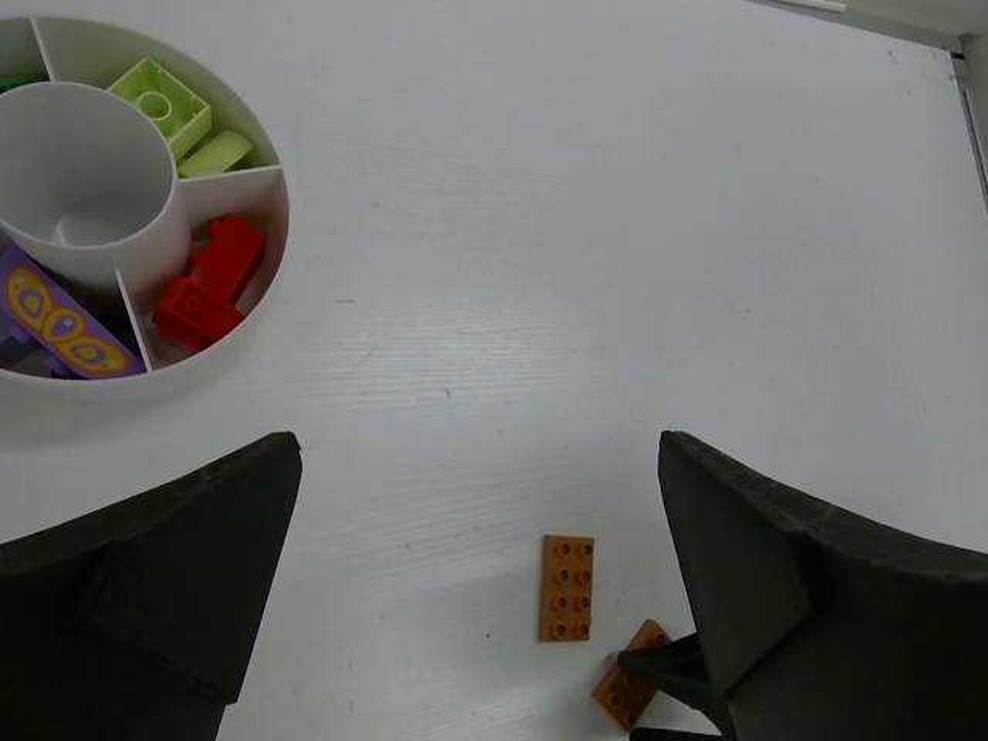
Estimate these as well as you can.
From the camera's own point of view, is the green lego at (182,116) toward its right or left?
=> left
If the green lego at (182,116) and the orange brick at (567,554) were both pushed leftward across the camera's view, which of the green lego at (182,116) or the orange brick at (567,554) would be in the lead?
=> the green lego
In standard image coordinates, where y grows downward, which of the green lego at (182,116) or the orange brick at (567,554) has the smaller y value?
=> the green lego
